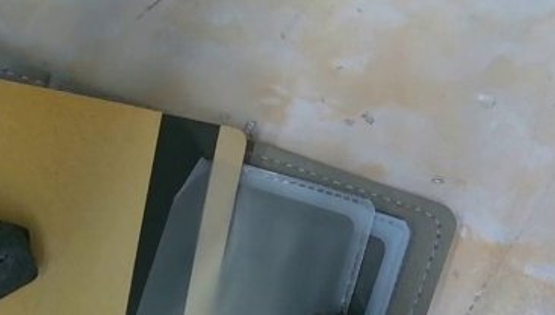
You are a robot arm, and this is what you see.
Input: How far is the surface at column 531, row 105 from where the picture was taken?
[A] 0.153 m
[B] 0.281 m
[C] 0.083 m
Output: [A] 0.153 m
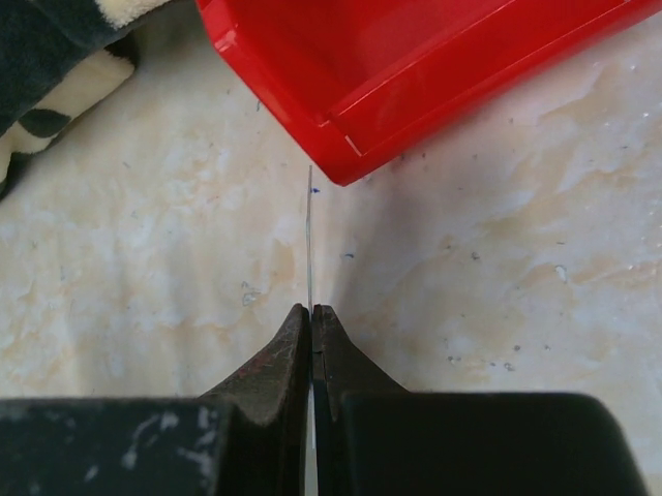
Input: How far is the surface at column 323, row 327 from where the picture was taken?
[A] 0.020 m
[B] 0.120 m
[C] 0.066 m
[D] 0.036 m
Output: [B] 0.120 m
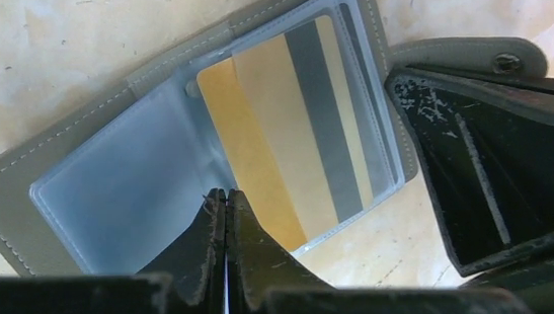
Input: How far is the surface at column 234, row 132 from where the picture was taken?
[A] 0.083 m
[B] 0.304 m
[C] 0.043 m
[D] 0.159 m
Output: [D] 0.159 m
